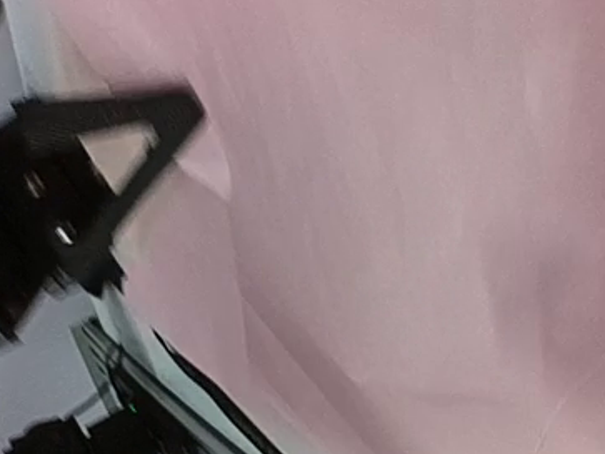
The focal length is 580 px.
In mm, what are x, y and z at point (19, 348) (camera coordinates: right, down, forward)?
(-346, 136, 629)

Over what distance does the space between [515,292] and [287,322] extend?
12.9 centimetres

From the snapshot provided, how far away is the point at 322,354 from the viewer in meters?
0.23

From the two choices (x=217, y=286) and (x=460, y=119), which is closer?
(x=460, y=119)

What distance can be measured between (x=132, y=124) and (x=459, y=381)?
0.448 feet

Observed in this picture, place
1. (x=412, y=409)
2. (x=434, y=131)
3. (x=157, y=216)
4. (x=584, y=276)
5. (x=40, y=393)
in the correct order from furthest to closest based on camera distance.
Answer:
(x=40, y=393) > (x=157, y=216) > (x=412, y=409) > (x=434, y=131) > (x=584, y=276)

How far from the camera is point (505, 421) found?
157mm

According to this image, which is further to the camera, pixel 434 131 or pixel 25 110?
pixel 25 110

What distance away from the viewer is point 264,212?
0.23m

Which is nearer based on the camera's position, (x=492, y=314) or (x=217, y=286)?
(x=492, y=314)

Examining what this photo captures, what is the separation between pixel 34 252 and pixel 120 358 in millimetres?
420

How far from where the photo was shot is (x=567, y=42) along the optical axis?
10.3 cm

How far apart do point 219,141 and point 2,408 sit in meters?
0.57

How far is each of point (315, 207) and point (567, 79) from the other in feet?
0.35

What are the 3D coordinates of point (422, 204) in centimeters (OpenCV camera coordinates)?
(3.3, -0.6, 15.5)

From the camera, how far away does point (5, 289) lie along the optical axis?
0.18 metres

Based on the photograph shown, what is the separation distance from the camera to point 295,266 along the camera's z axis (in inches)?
8.80

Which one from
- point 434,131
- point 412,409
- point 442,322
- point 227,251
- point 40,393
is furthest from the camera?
point 40,393

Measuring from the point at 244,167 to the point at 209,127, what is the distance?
0.094 ft

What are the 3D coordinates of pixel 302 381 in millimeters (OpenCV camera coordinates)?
(-1, 71, 259)

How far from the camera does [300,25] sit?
0.550 ft

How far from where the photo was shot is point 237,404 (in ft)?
1.16

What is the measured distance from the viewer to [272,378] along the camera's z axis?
289mm
